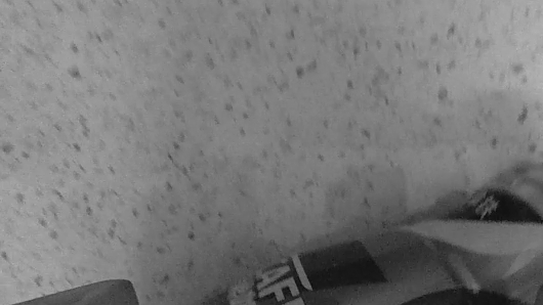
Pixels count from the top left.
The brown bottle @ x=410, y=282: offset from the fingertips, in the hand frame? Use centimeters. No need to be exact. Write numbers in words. Two centimetres right / zero centimetres up / one centimetre forward.
